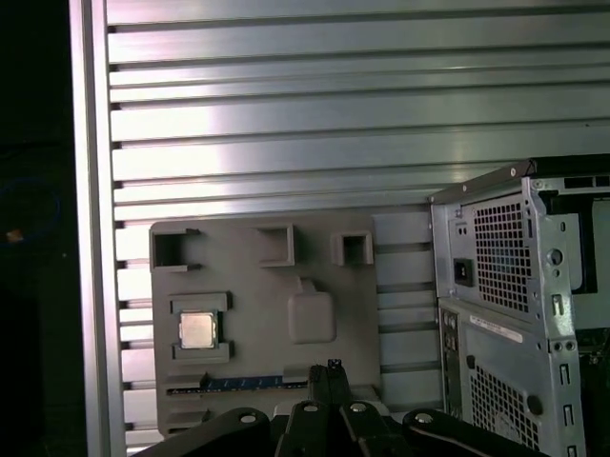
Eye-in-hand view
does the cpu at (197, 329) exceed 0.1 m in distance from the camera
Yep
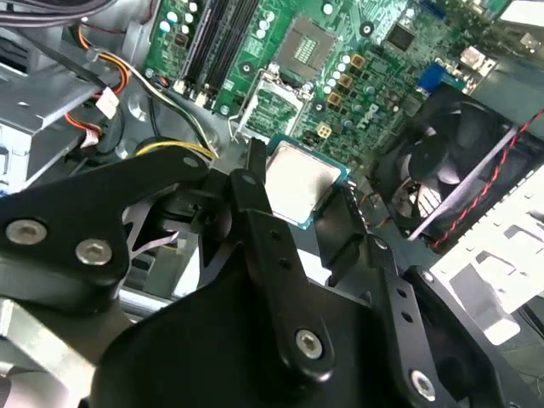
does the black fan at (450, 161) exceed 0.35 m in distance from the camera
Nope
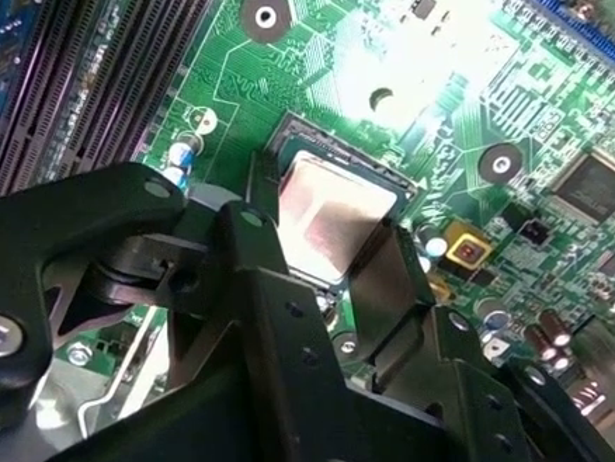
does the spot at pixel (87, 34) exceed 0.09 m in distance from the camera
Yep
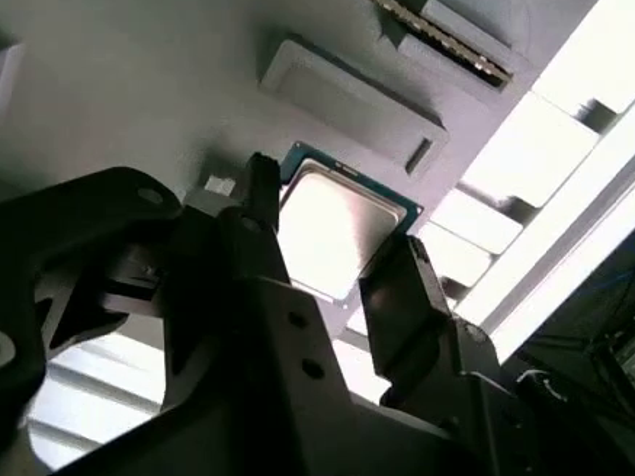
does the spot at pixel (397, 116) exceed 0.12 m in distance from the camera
Yep
